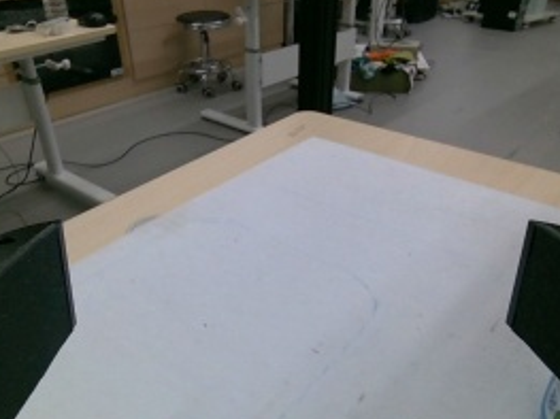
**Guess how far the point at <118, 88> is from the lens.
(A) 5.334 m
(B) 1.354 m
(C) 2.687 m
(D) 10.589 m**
(C)

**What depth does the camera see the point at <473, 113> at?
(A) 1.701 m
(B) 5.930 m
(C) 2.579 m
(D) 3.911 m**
(C)

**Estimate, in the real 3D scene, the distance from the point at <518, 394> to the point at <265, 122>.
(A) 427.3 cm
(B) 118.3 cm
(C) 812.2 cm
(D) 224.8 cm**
(D)

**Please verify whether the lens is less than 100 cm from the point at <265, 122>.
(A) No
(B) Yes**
(A)

